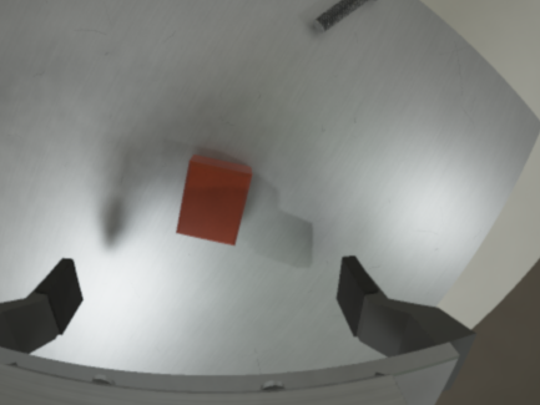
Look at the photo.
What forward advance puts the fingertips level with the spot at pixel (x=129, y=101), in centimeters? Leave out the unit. 2.1
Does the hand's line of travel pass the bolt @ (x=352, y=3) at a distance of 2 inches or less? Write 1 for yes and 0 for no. 0
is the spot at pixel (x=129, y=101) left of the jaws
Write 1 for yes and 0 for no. 1
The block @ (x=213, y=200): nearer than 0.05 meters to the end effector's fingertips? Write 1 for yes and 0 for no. 1
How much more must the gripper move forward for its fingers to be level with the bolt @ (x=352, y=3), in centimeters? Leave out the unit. 1.3
